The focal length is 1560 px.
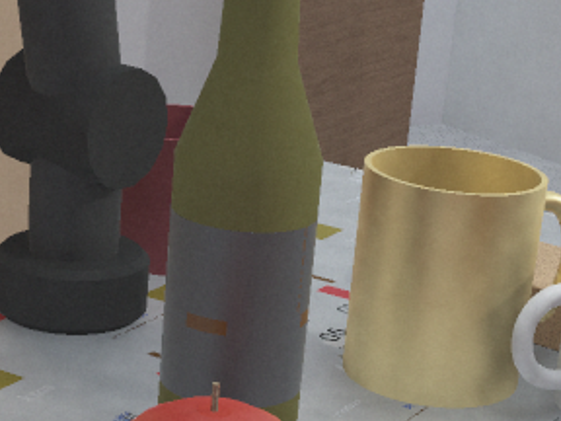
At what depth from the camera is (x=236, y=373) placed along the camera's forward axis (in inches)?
24.55

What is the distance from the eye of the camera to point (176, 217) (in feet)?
2.04

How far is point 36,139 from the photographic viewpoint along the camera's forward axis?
78.2cm

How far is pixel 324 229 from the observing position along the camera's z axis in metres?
1.01

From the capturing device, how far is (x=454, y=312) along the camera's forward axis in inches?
28.93

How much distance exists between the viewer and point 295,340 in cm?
63.3

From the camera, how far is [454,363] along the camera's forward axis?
29.23 inches

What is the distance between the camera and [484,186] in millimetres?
801

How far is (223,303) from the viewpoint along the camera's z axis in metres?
0.61
